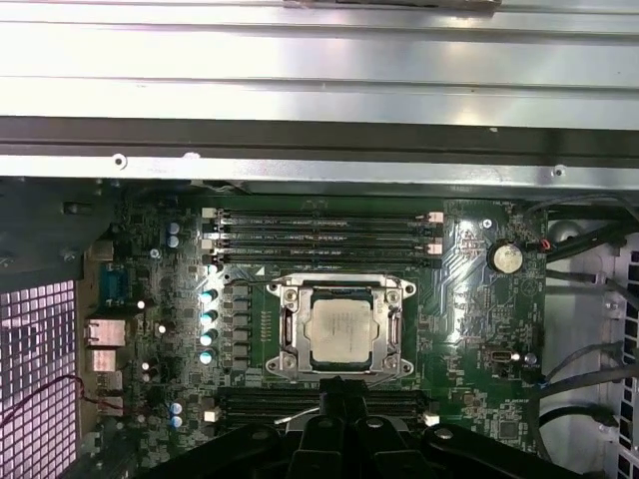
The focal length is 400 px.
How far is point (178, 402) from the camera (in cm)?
27.4
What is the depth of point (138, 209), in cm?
27.5
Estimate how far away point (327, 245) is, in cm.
27.5
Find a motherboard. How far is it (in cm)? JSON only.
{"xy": [245, 298], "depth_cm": 27.5}
